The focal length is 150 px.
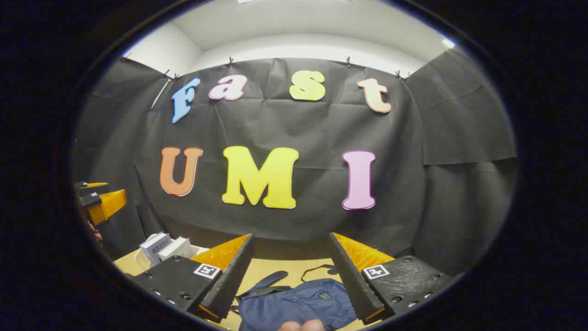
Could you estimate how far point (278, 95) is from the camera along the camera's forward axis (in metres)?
0.728

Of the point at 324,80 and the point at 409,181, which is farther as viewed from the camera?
the point at 324,80

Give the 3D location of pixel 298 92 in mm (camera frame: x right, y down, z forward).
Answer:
(27, -437, 727)

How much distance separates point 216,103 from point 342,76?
0.744 meters

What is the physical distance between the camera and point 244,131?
71.2 cm

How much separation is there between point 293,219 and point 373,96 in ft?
2.765

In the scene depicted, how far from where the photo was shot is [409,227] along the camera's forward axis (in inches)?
23.75

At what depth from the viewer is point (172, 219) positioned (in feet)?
2.065

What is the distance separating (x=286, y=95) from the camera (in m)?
0.728

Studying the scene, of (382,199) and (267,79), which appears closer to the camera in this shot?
(382,199)

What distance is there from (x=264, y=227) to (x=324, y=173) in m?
0.390

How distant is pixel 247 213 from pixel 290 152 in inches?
14.86

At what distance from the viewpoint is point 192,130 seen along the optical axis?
0.698 meters

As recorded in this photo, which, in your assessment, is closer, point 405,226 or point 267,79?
point 405,226

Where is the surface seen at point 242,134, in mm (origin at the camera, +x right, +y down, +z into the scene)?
(-248, -178, 712)

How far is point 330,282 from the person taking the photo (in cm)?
43.0

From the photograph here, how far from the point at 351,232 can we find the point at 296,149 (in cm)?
51.6

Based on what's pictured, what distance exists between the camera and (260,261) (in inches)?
25.50

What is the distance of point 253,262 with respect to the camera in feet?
2.081

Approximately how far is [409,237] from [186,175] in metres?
1.309

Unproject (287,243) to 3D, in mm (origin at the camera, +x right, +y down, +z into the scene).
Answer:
(-28, 412, 634)
